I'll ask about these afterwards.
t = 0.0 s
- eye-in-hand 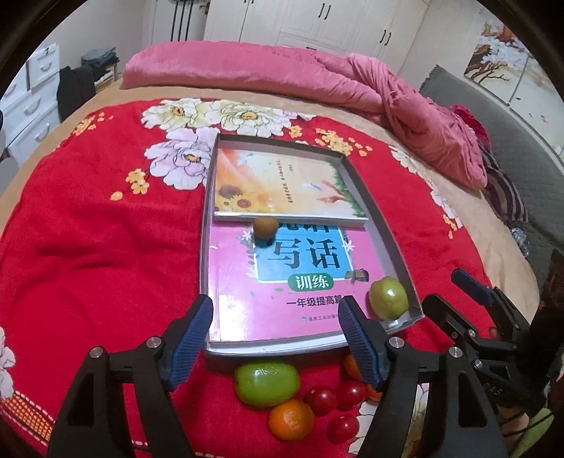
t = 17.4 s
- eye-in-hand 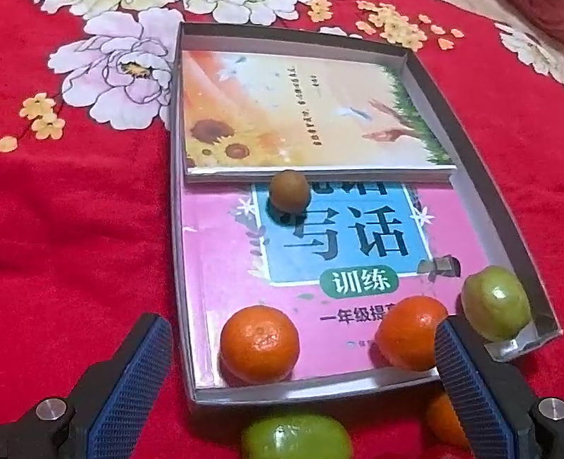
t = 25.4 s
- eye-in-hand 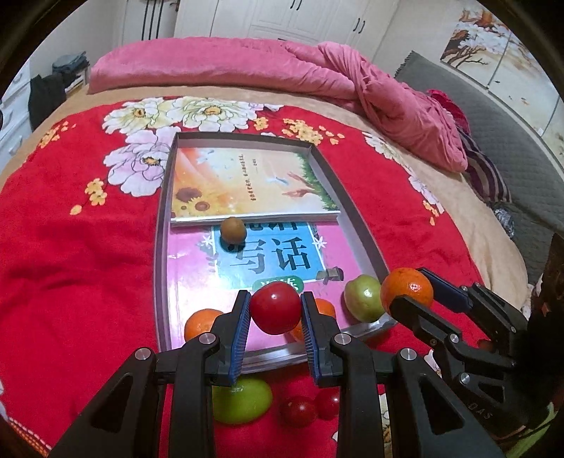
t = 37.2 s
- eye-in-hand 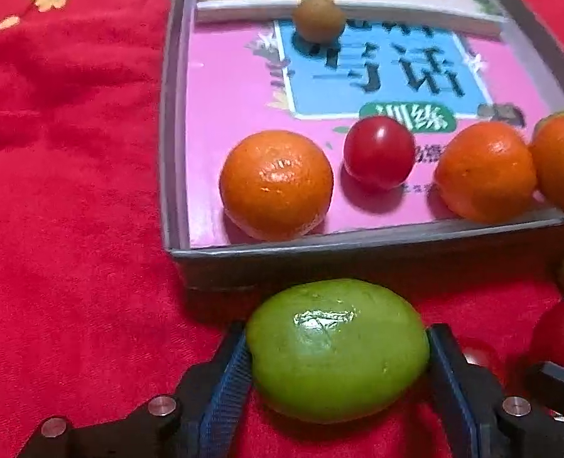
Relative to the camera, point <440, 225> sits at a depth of 14.8 centimetres.
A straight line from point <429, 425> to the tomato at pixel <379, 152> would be 10.4 centimetres long.
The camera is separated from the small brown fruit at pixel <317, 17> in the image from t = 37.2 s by 17.1 centimetres.
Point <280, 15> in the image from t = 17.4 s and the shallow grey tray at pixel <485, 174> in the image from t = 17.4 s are 25.7 centimetres apart.
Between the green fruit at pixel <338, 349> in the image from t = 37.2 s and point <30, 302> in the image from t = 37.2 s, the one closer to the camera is the green fruit at pixel <338, 349> in the image from t = 37.2 s.
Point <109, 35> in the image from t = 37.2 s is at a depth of 17.5 centimetres.
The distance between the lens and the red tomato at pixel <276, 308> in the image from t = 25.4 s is 10.5 centimetres.
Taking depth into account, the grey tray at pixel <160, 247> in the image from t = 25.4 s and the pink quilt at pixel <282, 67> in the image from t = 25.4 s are 66.4 centimetres apart.
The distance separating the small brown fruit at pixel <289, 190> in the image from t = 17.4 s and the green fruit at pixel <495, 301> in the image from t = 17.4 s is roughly 14.0 centimetres.
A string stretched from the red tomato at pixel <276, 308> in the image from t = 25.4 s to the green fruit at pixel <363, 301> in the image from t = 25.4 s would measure 11.3 centimetres.
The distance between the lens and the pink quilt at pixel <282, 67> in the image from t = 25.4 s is 52.3 centimetres.
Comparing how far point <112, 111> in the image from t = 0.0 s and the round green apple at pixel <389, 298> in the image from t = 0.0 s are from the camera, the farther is point <112, 111> in the image from t = 0.0 s.
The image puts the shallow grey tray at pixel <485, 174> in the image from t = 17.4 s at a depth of 30.3 centimetres.
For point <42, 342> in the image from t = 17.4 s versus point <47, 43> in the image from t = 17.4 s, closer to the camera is point <42, 342> in the image from t = 17.4 s.
